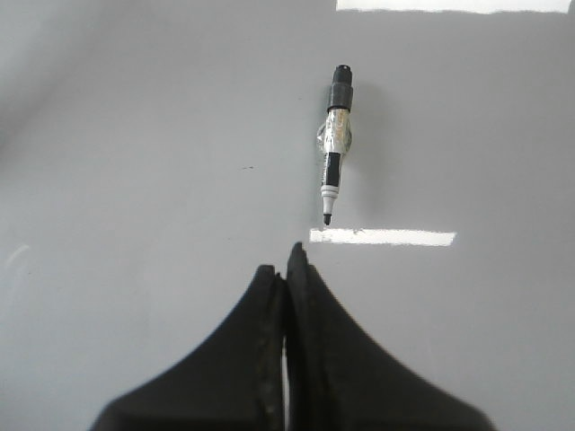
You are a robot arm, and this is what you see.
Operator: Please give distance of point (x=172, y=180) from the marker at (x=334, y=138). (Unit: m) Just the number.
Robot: 0.142
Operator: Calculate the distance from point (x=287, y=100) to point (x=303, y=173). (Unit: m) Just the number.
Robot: 0.068
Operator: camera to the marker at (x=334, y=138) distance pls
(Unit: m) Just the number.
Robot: 0.357
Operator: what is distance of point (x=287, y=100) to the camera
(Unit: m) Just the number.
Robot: 0.390
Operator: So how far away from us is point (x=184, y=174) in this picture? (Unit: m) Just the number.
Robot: 0.377
